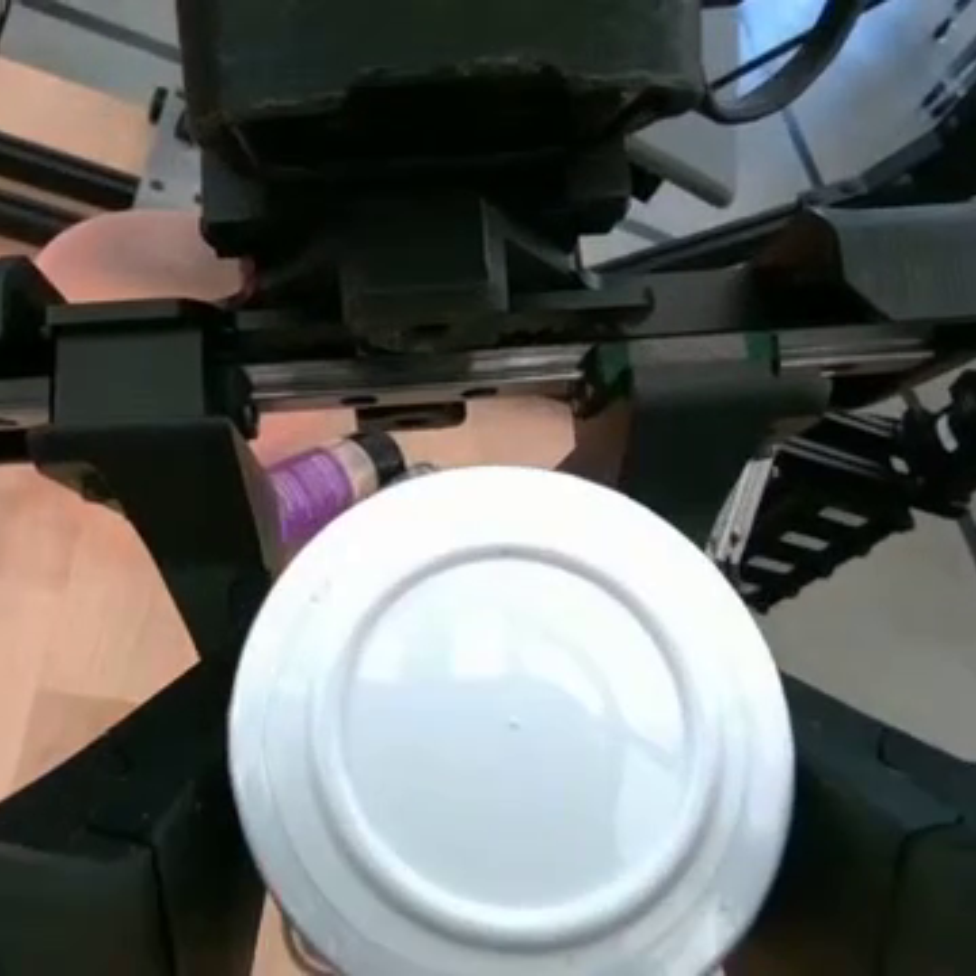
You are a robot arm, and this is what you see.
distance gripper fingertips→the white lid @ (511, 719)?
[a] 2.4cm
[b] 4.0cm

[b] 4.0cm

